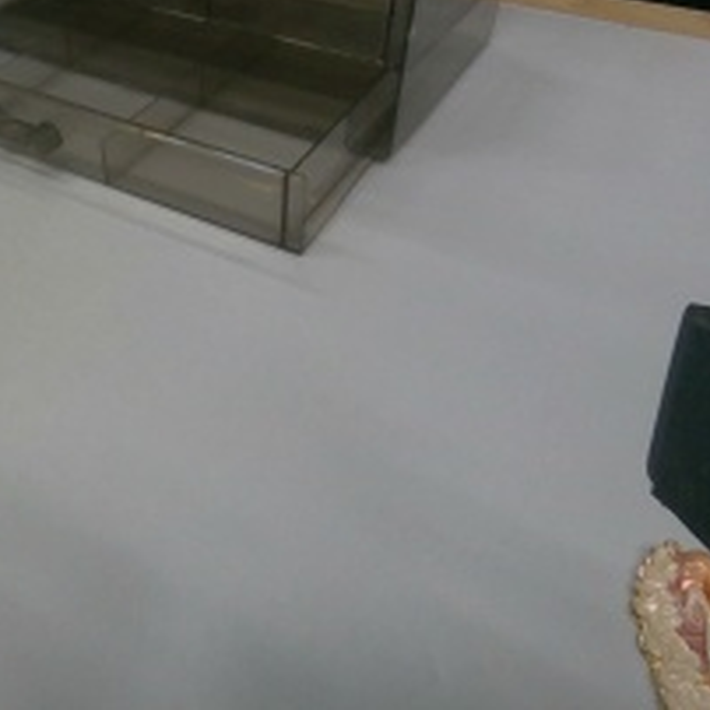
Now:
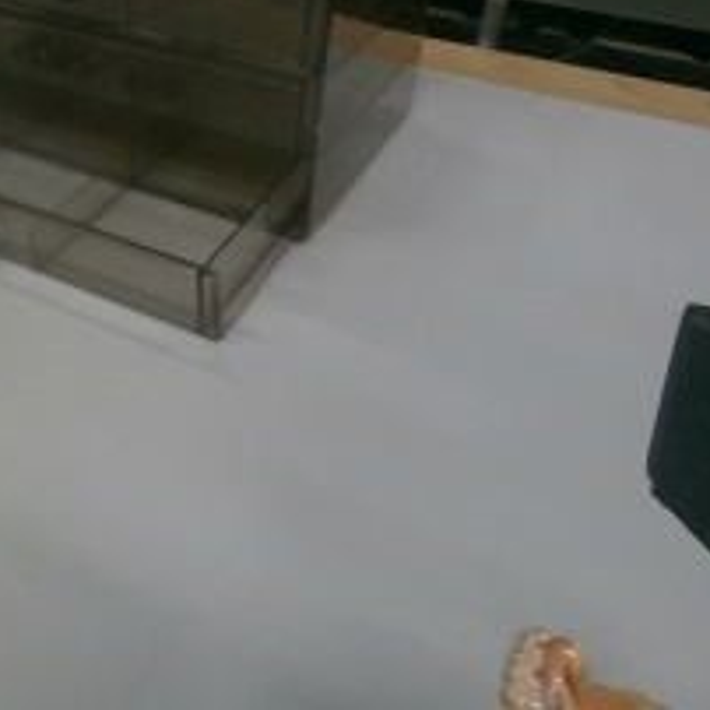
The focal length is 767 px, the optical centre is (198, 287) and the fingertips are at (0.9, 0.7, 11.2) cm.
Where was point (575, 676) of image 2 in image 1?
out of view
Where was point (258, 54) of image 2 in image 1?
out of view
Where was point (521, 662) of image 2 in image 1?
[652, 576]
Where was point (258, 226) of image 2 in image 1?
[337, 143]
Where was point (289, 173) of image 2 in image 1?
[375, 86]
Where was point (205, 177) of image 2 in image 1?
[281, 95]
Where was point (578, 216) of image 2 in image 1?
[678, 143]
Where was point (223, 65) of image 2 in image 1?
out of view
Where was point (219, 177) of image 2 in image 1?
[297, 93]
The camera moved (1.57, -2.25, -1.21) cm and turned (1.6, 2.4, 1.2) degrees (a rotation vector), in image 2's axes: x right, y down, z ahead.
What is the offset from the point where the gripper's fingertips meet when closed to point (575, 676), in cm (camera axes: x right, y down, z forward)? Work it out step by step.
Match in image 1: out of view, so can't triangulate
Depth ≈ 16.7 cm
Right of the camera ≈ 8.3 cm
Down from the camera ≈ 8.6 cm
From the fingertips = (right, down, depth) - fingertips = (8.3, 8.6, 16.7) - (0.9, 0.7, 11.2) = (7.4, 7.9, 5.5) cm
If I closed now, would that point be between the fingertips? no
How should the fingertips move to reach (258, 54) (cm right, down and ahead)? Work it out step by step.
Match in image 1: out of view, so can't triangulate
Depth ≈ 26.8 cm
Right of the camera = (x - centre x) · depth / focal length = (258 - 198) · 26.8 / 767 = 2.1 cm
Down from the camera = (y - centre y) · depth / focal length = (54 - 287) · 26.8 / 767 = -8.1 cm
From the fingertips = (right, down, depth) - fingertips = (2.1, -8.1, 26.8) - (0.9, 0.7, 11.2) = (1.2, -8.8, 15.6) cm
If I closed now, would that point be between the fingertips? no
